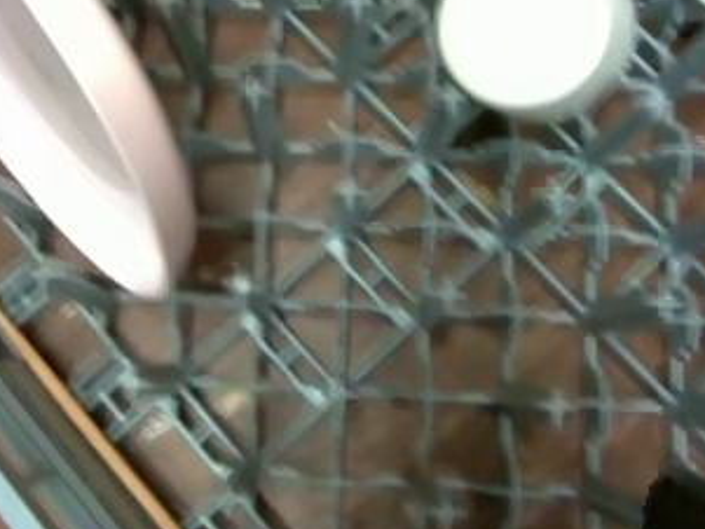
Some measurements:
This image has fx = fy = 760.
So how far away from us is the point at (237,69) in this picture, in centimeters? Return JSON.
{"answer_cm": 37.1}
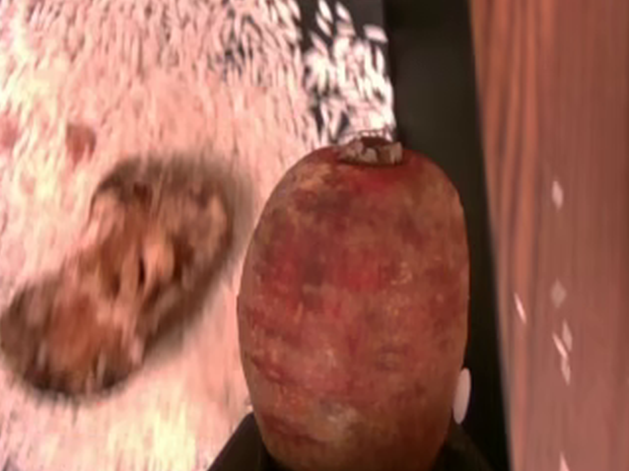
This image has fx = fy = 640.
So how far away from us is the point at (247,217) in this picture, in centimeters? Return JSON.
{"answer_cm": 19.0}
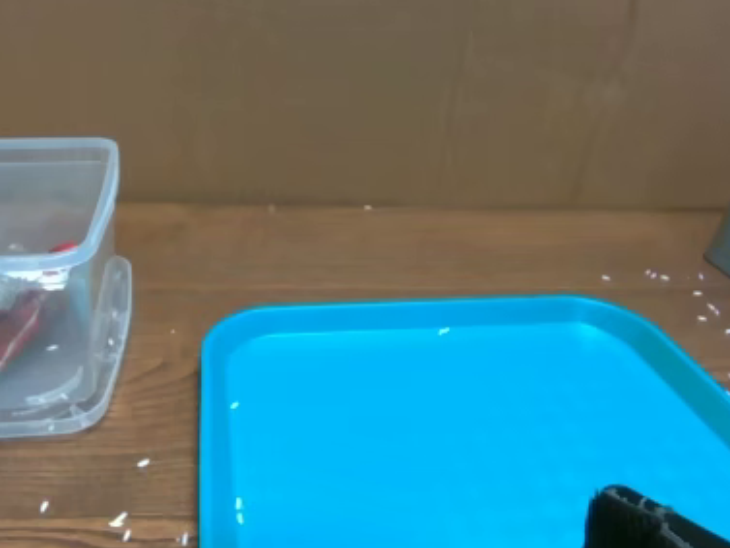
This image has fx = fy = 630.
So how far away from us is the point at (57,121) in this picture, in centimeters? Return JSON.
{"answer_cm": 54.7}
